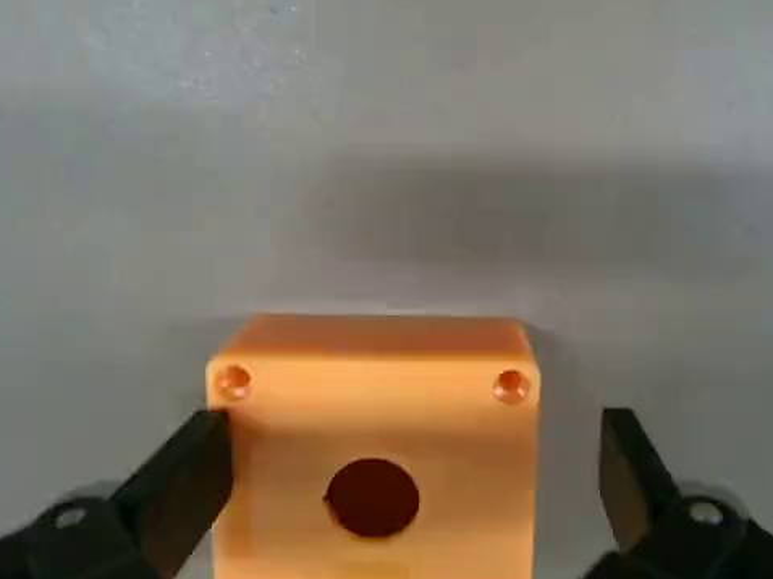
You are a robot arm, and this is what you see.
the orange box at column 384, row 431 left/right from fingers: left by 0.3 inches
